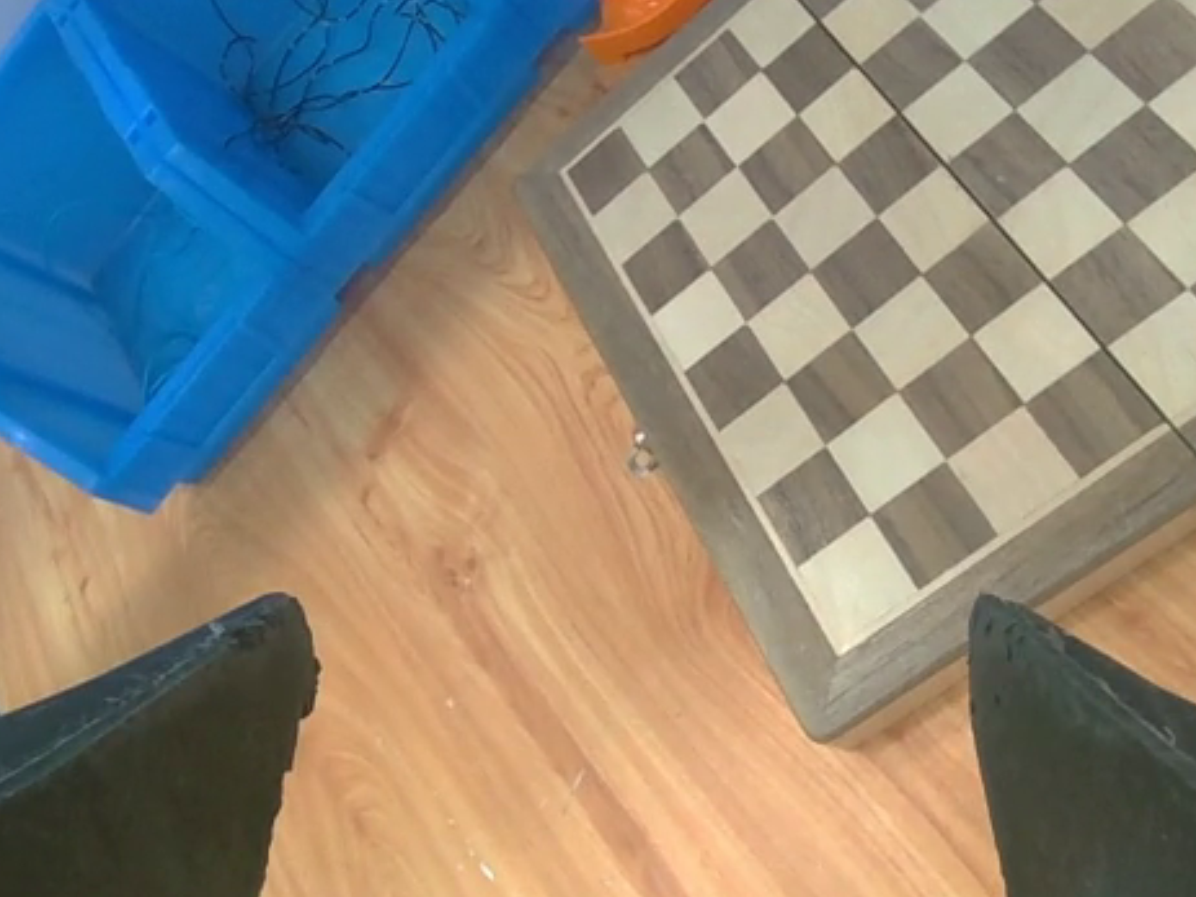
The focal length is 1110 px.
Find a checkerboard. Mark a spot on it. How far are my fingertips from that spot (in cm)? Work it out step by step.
Where the fingertips would meet: pixel (626, 627), depth ≈ 14.9 cm
Checkerboard: pixel (913, 396), depth ≈ 36.6 cm
Ahead = object depth - fingertip depth = 36.6 - 14.9 = 21.7 cm
Right of the fingertips ≈ 8.6 cm
Down from the fingertips ≈ -5.0 cm
Straight-line distance = sqrt(ahead^2 + right^2 + down^2) = sqrt(21.7^2 + 8.6^2 + (-5.0)^2) = 23.9 cm
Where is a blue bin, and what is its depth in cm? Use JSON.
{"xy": [267, 65], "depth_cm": 65.1}
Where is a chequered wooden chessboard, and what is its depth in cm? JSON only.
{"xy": [1073, 174], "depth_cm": 36.0}
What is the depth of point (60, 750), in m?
0.092
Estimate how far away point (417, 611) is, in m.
0.481
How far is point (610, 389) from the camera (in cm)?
46.3
